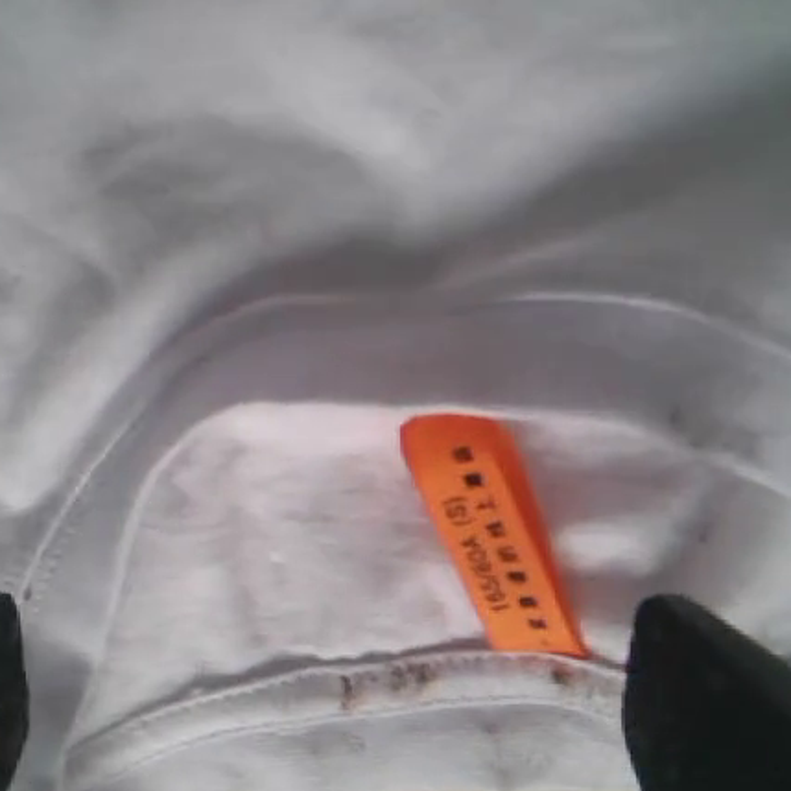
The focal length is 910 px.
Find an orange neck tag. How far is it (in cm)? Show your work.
Position in the image: (489, 530)
Edges: (451, 556), (542, 521)
Span in the image = sqrt((542 - 451)**2 + (556 - 521)**2) = 97 px
Real span ~ 1.6 cm
Depth = focal length * real span / span in the image = 910 * 1.6 / 97 = 15.0 cm
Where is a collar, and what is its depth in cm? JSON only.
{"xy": [290, 314], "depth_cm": 14.5}
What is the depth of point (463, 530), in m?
0.147
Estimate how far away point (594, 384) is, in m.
0.132
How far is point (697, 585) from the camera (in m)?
0.150
